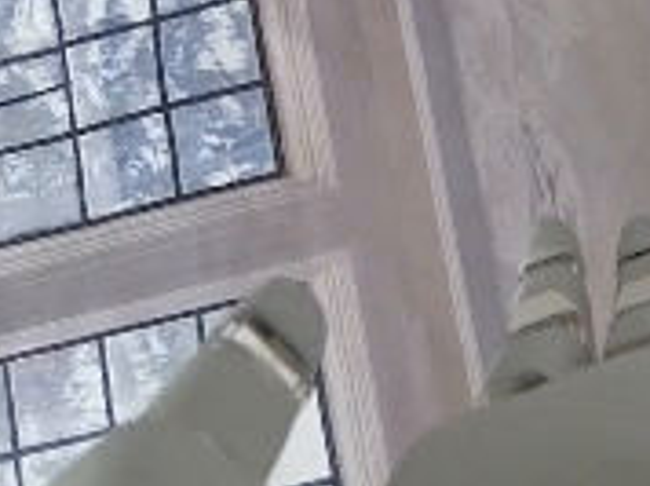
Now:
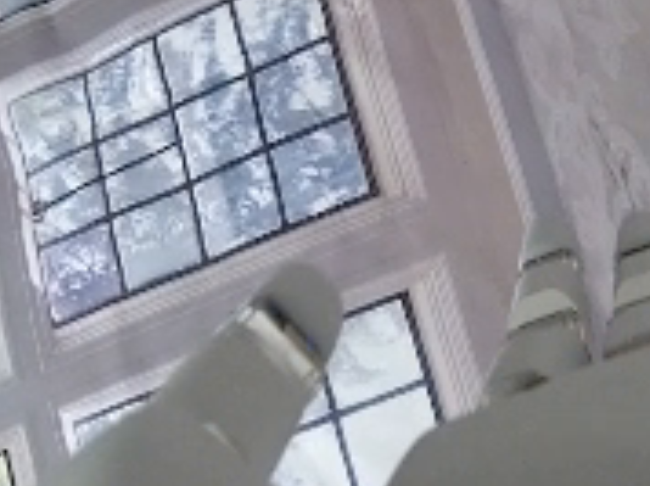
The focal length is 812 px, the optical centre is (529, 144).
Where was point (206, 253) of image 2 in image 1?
[86, 213]
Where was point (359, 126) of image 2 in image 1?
[272, 97]
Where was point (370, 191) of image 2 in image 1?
[276, 171]
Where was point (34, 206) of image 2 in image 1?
out of view
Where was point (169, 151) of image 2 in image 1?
[55, 93]
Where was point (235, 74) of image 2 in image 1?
[138, 19]
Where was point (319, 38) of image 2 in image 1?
out of view
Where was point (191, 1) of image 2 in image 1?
out of view
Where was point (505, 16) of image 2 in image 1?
out of view
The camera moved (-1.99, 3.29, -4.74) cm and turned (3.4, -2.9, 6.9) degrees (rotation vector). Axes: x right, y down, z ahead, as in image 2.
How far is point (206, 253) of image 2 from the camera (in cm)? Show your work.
Match in image 1: (86, 213)
Lens distortion: small, but non-square pixels can throw off triangulation
Estimated depth ~ 58.2 cm
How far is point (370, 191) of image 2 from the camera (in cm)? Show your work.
Match in image 1: (276, 171)
Lens distortion: small
Without the rotation = (276, 171) rotated by (-3.4, 2.9, -6.9) degrees = (327, 246)
Shift in y = 246 - 191 = 55 px
Pixels from centre = 246 - 144 = 102 px
Depth = (focal length * move down - pixels from centre * move ahead) / shift = (812 * 3.29 - 102 * (-4.74)) / 55 = (2671.48 - (-483.48)) / 55 = 3154.96 / 55 = 57.4 cm
